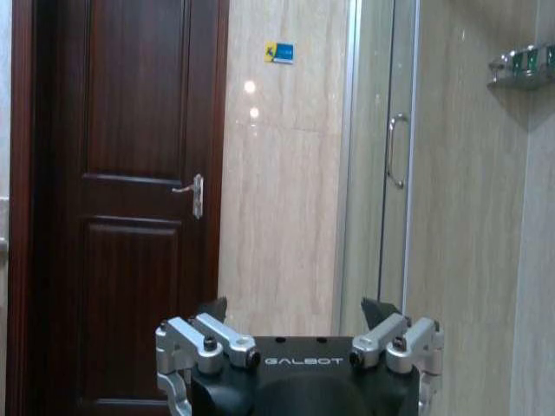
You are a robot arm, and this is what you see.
How far is the spot at column 482, row 28 from me, looking through this camera in m? Just the number.
Answer: 1.27
What's the camera's distance to the spot at column 55, row 354 in m? Just the number.
Answer: 1.23
Tell me how far into the scene the spot at column 52, row 169 sits, measured from the camera. In m, please. Just the number.
Answer: 1.21
Could you work out the distance between the spot at column 55, row 354 and the spot at column 260, row 147 in m? Just the number.
Answer: 1.13
Less than 2.1 metres from the camera: is that where the spot at column 316, row 221 is? (yes/no)
Answer: yes
